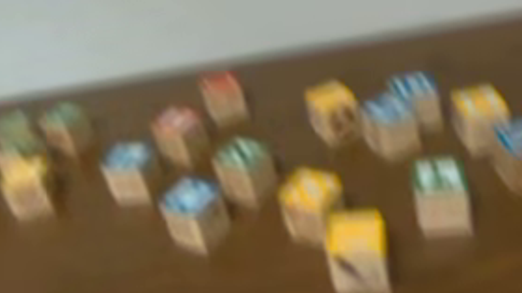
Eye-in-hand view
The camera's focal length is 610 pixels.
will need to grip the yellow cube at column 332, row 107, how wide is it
Roughly 38 mm
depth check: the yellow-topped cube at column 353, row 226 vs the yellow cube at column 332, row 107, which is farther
The yellow cube
